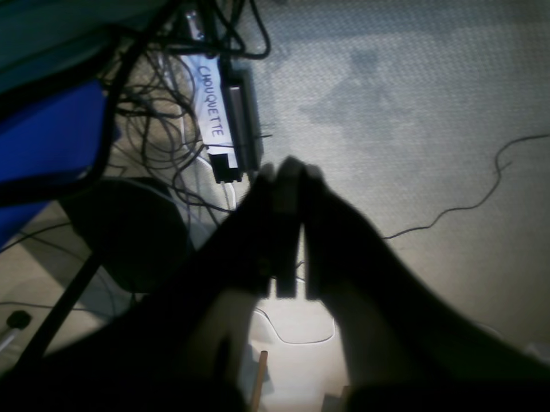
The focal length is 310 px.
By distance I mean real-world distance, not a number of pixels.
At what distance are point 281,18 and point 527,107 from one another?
0.518 metres

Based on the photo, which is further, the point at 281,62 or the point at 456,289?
the point at 456,289

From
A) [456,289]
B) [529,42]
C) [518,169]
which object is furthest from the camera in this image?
[456,289]

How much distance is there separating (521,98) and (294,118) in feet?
1.493

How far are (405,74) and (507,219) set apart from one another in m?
0.486

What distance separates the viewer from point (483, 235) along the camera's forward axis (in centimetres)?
80.1

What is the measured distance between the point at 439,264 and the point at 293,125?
0.589 meters

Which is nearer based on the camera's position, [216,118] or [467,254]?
[216,118]

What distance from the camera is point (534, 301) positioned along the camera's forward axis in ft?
3.131

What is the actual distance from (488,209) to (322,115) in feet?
1.602

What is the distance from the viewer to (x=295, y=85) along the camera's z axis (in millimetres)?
604

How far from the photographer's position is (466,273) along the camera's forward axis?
88.8 cm

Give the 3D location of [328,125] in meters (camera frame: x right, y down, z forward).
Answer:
(0.112, -0.167, 0.647)

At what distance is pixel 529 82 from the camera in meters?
0.574

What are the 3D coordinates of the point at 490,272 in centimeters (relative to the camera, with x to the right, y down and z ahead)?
(63.4, 19.6, 88.2)

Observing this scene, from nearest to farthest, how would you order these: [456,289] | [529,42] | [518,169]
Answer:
[529,42] < [518,169] < [456,289]

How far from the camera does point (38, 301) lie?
1019mm

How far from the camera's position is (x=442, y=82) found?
58.5 cm

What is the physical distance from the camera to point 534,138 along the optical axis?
2.097 ft

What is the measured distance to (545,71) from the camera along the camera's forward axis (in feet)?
1.842

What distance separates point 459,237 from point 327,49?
0.594 meters

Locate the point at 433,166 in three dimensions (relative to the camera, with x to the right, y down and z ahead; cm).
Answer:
(36.0, -8.9, 69.2)
